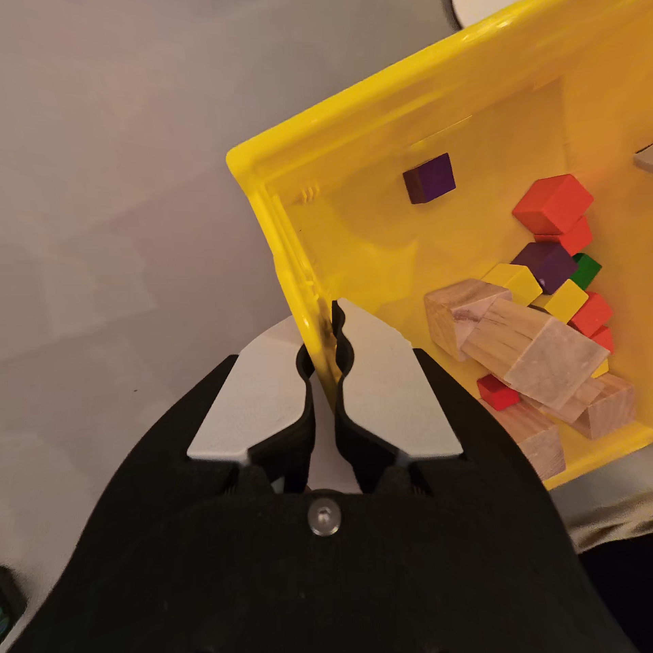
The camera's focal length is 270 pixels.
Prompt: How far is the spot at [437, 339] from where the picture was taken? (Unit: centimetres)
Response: 19.9

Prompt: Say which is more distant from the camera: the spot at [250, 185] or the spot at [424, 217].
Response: spot at [424, 217]

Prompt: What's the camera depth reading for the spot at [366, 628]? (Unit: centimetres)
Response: 3.8

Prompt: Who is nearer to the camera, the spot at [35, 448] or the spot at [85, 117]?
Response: spot at [85, 117]

